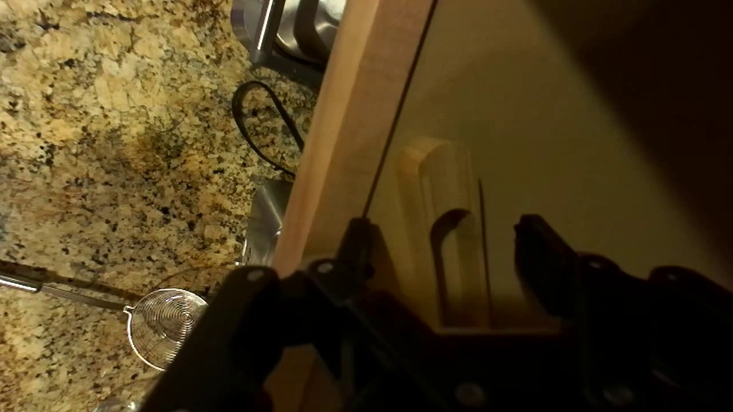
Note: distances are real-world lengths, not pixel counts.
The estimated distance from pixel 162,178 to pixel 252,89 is 7.2 in.
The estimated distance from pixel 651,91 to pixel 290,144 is 20.9 in.
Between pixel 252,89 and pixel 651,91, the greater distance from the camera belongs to pixel 252,89.
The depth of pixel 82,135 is 22.0 in.
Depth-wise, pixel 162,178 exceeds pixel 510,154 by 17.1 in.
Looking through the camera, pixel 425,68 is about 5.9 in away.
